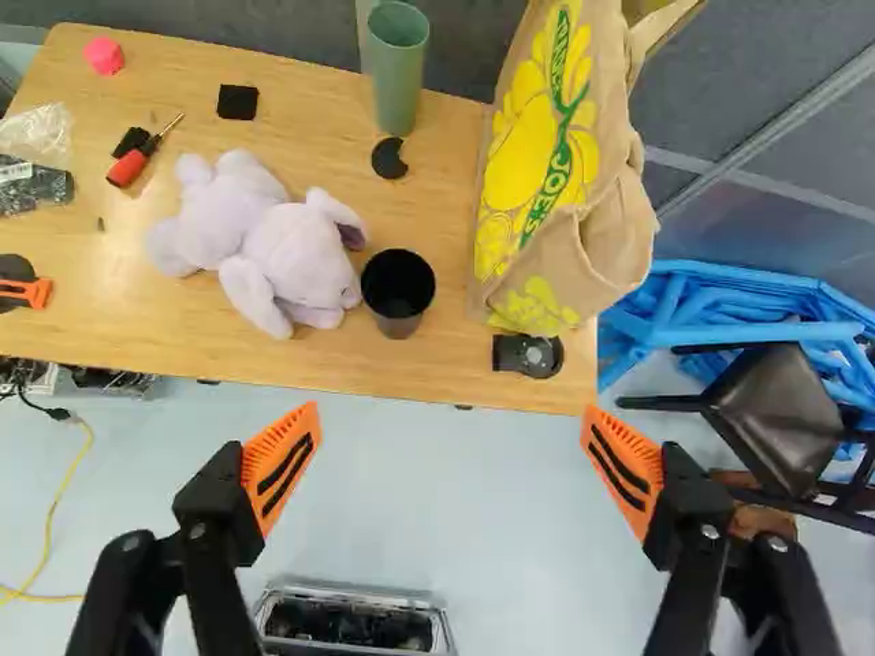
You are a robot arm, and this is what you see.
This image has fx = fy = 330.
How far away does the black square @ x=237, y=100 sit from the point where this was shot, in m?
0.560
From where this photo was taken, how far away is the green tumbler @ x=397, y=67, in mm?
471
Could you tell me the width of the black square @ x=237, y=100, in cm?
6.7
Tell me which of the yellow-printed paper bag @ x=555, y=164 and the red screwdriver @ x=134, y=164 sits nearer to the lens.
yellow-printed paper bag
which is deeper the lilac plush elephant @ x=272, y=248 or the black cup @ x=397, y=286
black cup
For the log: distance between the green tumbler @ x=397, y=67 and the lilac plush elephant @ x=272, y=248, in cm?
33.7
